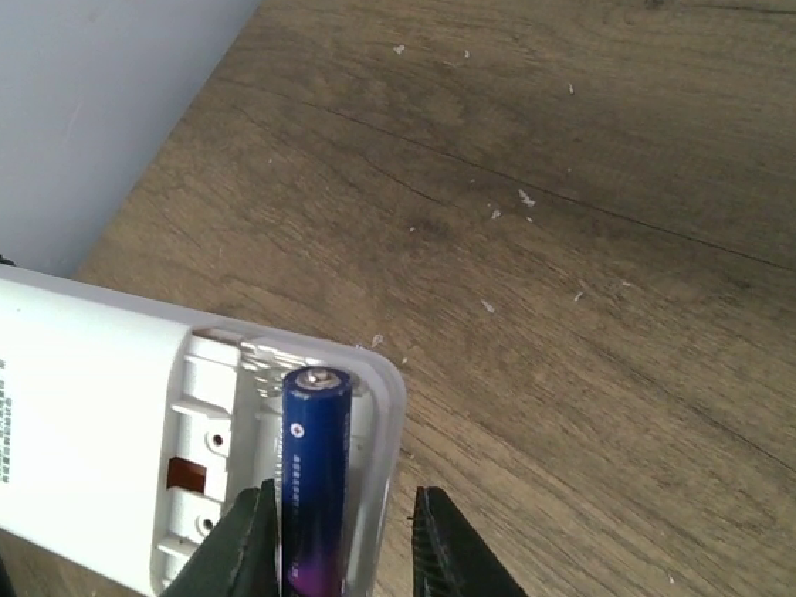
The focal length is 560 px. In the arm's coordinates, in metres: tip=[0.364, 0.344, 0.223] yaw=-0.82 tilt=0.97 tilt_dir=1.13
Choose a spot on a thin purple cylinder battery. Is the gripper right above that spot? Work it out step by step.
Thin purple cylinder battery: at (315, 392)
Spot straight below the gripper: (368, 521)
Offset right in the picture: about 0.003 m
Offset up in the picture: about 0.016 m
Picture right, in the arm's axes = (cos(yaw), sin(yaw)) = (cos(-0.82), sin(-0.82)) = (0.682, -0.731)
Picture up, in the arm's axes = (-sin(yaw), cos(yaw)) = (0.731, 0.682)
Move = offset right * picture right + offset up * picture up = 0.003 * (0.682, -0.731) + 0.016 * (0.731, 0.682) = (0.014, 0.009) m
Target = tip + move = (0.364, 0.344) + (0.014, 0.009) = (0.378, 0.353) m
Length of the move = sqrt(0.014^2 + 0.009^2) = 0.017 m
Lined up (within 0.02 m)? 0.017 < 0.02, so yes
